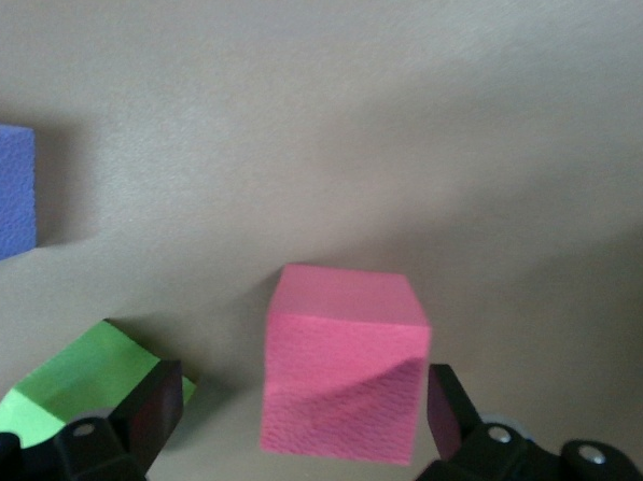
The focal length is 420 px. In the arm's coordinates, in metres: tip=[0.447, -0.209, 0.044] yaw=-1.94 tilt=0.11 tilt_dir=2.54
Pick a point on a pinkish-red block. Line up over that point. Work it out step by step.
Pinkish-red block: pixel (346, 378)
Going straight down, the gripper lands at: (305, 385)
Offset right in the picture ≈ 0.016 m
Offset up in the picture ≈ 0.008 m
Picture right, in the arm's axes = (cos(yaw), sin(yaw)) = (cos(-1.94), sin(-1.94)) = (-0.361, -0.933)
Picture up, in the arm's axes = (-sin(yaw), cos(yaw)) = (0.933, -0.361)
Move = offset right × picture right + offset up × picture up = 0.016 × (-0.361, -0.933) + 0.008 × (0.933, -0.361) = (0.002, -0.018) m
New position = tip + move = (0.447, -0.209) + (0.002, -0.018) = (0.449, -0.227) m
Length of the move = √(0.002² + (-0.018)²) = 0.018 m
Already lined up (within 0.02 m)? 0.018 < 0.02, so yes
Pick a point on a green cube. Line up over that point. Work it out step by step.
Green cube: pixel (75, 378)
Going straight down, the gripper lands at: (305, 385)
Offset right in the picture ≈ -0.101 m
Offset up in the picture ≈ -0.004 m
Picture right, in the arm's axes = (cos(yaw), sin(yaw)) = (cos(-1.94), sin(-1.94)) = (-0.361, -0.933)
Picture up, in the arm's axes = (-sin(yaw), cos(yaw)) = (0.933, -0.361)
Move = offset right × picture right + offset up × picture up = -0.101 × (-0.361, -0.933) + (-0.004) × (0.933, -0.361) = (0.033, 0.096) m
New position = tip + move = (0.447, -0.209) + (0.033, 0.096) = (0.480, -0.113) m
Length of the move = √(0.033² + 0.096²) = 0.102 m
Already lined up (within 0.02 m)? 0.102 ≥ 0.02, so no
